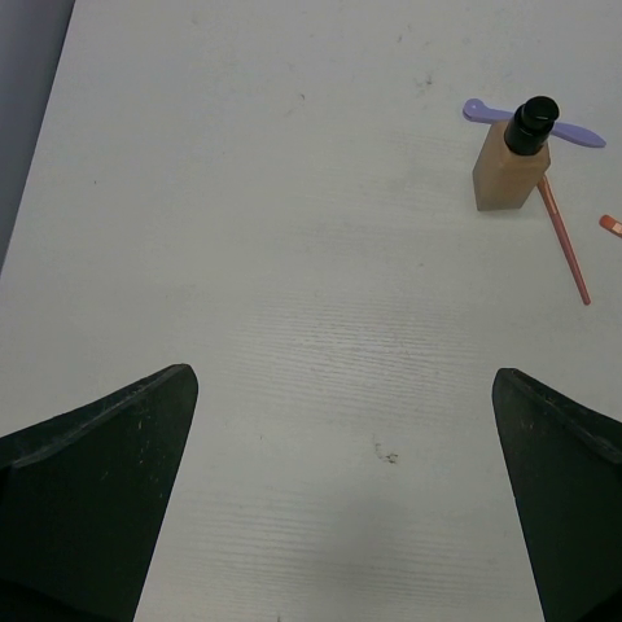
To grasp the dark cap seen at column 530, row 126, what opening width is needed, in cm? Looks like 2.1 cm.
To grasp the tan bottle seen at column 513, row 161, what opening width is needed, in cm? Looks like 4.1 cm.
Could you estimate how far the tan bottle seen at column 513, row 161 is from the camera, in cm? The depth is 29.0 cm.
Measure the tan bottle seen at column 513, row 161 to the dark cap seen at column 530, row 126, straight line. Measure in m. It's about 0.027 m.
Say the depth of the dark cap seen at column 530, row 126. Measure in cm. Roughly 26.5 cm from the viewpoint.
